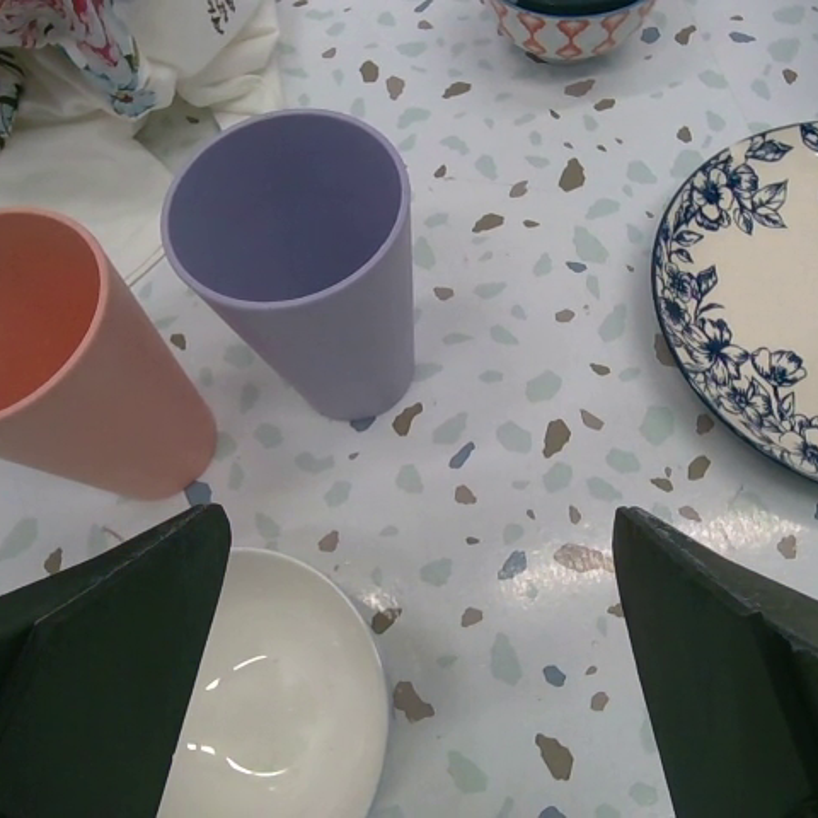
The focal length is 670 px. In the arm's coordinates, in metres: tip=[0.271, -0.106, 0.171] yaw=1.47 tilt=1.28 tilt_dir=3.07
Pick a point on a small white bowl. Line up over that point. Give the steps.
Small white bowl: pixel (556, 38)
Spot straight below the gripper: (466, 623)
Error right in the picture ≈ 0.057 m
Error up in the picture ≈ 0.308 m
Picture right, in the arm's axes = (cos(yaw), sin(yaw)) = (cos(1.47), sin(1.47)) = (0.101, 0.995)
Picture up, in the arm's axes = (-sin(yaw), cos(yaw)) = (-0.995, 0.101)
Move = error right * picture right + error up * picture up = 0.057 * (0.101, 0.995) + 0.308 * (-0.995, 0.101) = (-0.301, 0.088) m
Target = tip + move = (0.271, -0.106) + (-0.301, 0.088) = (-0.030, -0.018) m
Length of the move = sqrt((-0.301)^2 + 0.088^2) = 0.314 m
Lined up already (within 0.02 m)? 0.314 >= 0.02, so no
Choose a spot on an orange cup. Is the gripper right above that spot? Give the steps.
Orange cup: pixel (33, 362)
Spot straight below the gripper: (466, 623)
Error right in the picture ≈ -0.181 m
Error up in the picture ≈ 0.100 m
Picture right, in the arm's axes = (cos(yaw), sin(yaw)) = (cos(1.47), sin(1.47)) = (0.101, 0.995)
Picture up, in the arm's axes = (-sin(yaw), cos(yaw)) = (-0.995, 0.101)
Move = error right * picture right + error up * picture up = -0.181 * (0.101, 0.995) + 0.100 * (-0.995, 0.101) = (-0.118, -0.170) m
Target = tip + move = (0.271, -0.106) + (-0.118, -0.170) = (0.153, -0.276) m
Length of the move = sqrt((-0.118)^2 + (-0.170)^2) = 0.207 m
Lined up (within 0.02 m)? 0.207 >= 0.02, so no
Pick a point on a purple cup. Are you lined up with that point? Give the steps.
Purple cup: pixel (287, 217)
Spot straight below the gripper: (466, 623)
Error right in the picture ≈ -0.068 m
Error up in the picture ≈ 0.151 m
Picture right, in the arm's axes = (cos(yaw), sin(yaw)) = (cos(1.47), sin(1.47)) = (0.101, 0.995)
Picture up, in the arm's axes = (-sin(yaw), cos(yaw)) = (-0.995, 0.101)
Move = error right * picture right + error up * picture up = -0.068 * (0.101, 0.995) + 0.151 * (-0.995, 0.101) = (-0.157, -0.052) m
Target = tip + move = (0.271, -0.106) + (-0.157, -0.052) = (0.114, -0.158) m
Length of the move = sqrt((-0.157)^2 + (-0.052)^2) = 0.165 m
Lined up (within 0.02 m)? 0.165 >= 0.02, so no
